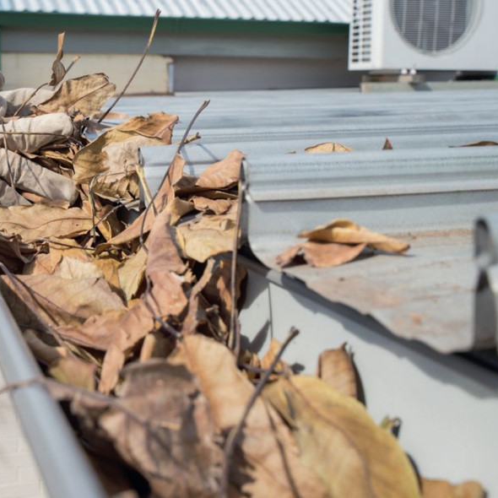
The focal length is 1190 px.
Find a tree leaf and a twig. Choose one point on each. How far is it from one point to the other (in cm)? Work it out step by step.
Tree leaf: pixel (166, 430), depth: about 73.1 cm
Twig: pixel (235, 274), depth: about 88.5 cm
Difference in the image plane: about 10.7 cm
Depth difference = 88.5 - 73.1 = 15.4 cm
Straight-line distance = sqrt(difference in the image plane^2 + depth difference^2) = sqrt(10.7^2 + 15.4^2) = 18.8 cm
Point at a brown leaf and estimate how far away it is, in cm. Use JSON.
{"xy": [32, 220], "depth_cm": 108.5}
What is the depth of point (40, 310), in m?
0.922
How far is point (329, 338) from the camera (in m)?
0.831
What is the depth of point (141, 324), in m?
0.861
